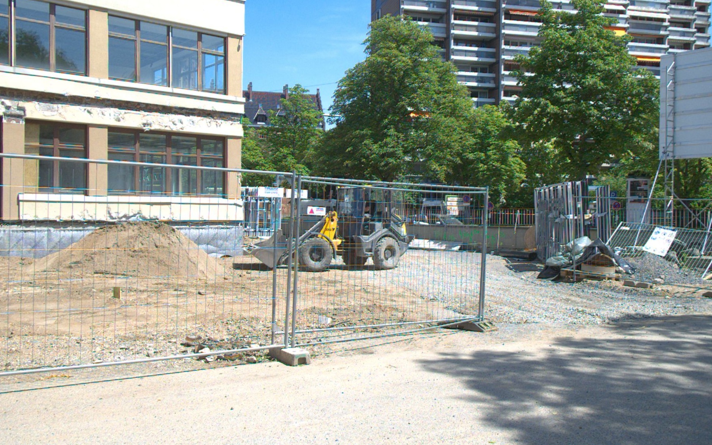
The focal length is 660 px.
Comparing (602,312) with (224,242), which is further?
(224,242)

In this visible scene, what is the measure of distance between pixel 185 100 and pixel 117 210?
5185mm

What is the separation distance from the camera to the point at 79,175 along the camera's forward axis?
26.5 m

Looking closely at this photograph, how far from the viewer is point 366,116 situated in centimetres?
3857

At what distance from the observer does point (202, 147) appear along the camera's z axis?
3111 centimetres

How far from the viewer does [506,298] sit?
532 inches

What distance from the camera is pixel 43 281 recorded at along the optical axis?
14.3 metres

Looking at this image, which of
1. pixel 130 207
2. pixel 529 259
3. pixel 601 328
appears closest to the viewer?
pixel 601 328

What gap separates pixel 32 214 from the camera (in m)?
23.3

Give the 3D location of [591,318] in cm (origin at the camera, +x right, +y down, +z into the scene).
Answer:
(385, 150, 1080)

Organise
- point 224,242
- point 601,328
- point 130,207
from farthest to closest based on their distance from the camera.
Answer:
point 224,242 > point 130,207 > point 601,328

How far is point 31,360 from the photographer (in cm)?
674

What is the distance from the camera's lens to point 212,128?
2782 cm

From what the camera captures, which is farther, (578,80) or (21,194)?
(578,80)

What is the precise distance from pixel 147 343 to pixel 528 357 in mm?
4498

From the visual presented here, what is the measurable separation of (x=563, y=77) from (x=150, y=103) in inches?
732

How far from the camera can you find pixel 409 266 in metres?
21.2

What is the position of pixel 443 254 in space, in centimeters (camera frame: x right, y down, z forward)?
(355, 123, 2683)

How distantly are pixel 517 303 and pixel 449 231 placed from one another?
18628 millimetres

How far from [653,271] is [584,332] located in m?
8.01

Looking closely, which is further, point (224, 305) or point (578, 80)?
point (578, 80)

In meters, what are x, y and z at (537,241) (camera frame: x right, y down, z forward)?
(6.49, 0.64, 23.51)

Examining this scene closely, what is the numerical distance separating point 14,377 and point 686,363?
693 centimetres
